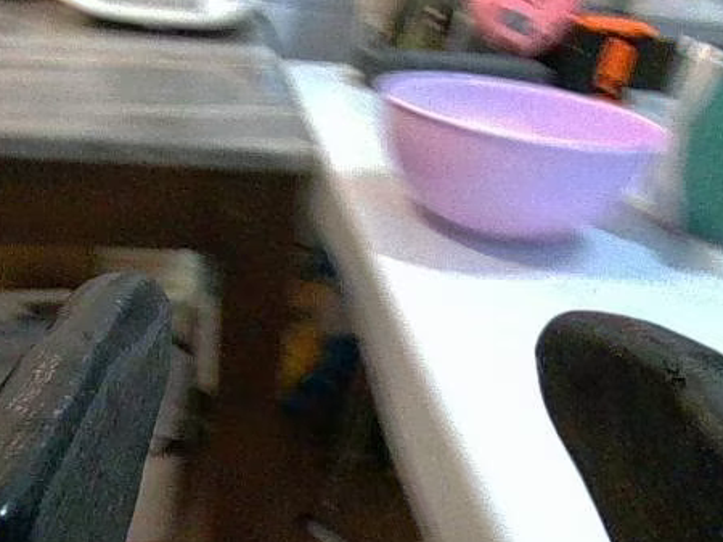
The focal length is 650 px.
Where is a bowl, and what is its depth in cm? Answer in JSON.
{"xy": [513, 151], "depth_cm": 27.5}
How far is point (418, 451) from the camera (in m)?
0.232
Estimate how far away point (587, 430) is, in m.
0.091
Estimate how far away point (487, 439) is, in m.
0.213
